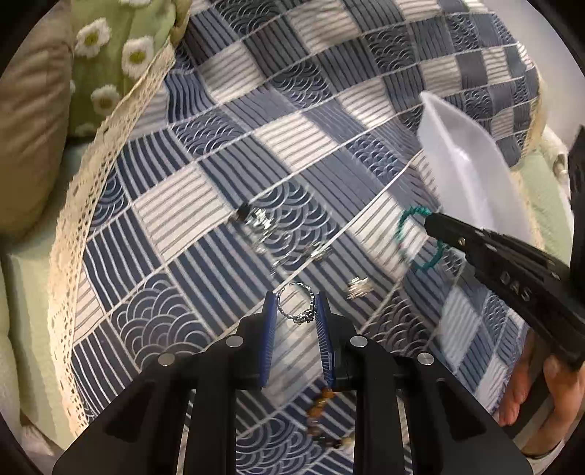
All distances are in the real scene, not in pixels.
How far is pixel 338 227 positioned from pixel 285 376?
0.455 ft

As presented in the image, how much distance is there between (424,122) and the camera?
0.26m

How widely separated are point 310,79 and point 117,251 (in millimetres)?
313

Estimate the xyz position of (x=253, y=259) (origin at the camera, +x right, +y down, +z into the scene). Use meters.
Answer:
(-0.031, 0.013, 0.180)

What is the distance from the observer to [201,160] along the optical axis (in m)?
0.20

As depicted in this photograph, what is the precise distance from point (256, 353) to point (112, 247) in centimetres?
17.2

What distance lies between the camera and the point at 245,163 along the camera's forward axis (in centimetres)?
21.2

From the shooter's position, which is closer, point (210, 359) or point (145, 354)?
point (210, 359)

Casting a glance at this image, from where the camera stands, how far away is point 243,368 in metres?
0.07

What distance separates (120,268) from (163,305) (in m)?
0.05

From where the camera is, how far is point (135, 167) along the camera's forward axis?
0.18 m

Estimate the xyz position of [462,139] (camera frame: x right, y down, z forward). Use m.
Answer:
(0.325, -0.197, 0.303)

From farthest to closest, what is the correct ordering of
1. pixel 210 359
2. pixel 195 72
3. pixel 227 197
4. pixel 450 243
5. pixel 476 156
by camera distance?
1. pixel 476 156
2. pixel 195 72
3. pixel 227 197
4. pixel 450 243
5. pixel 210 359

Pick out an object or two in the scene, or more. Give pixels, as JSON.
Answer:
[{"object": "silver ring", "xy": [297, 302]}]

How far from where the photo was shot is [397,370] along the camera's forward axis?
0.07 m

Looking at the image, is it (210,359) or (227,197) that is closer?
(210,359)

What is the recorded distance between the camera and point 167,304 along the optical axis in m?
0.15

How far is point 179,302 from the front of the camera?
0.506 ft
